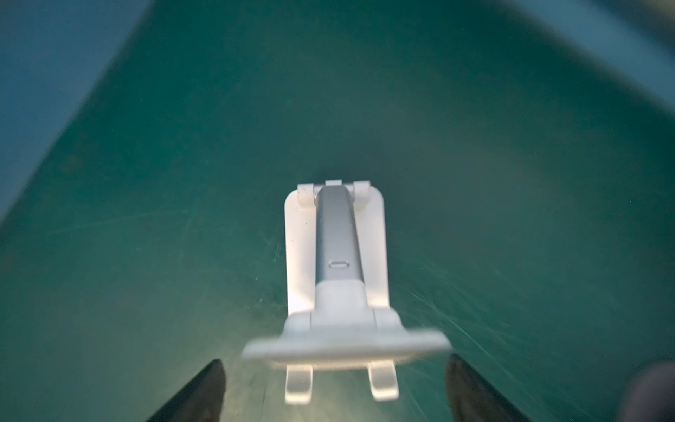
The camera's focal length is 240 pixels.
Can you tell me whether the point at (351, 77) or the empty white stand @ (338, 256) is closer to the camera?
The empty white stand @ (338, 256)

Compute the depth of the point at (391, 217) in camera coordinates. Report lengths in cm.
16.9 cm

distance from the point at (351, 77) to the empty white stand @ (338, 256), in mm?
135 mm

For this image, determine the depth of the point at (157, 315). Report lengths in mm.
163 mm

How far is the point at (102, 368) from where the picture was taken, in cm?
16.0 cm

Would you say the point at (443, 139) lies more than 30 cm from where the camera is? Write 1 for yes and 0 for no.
0

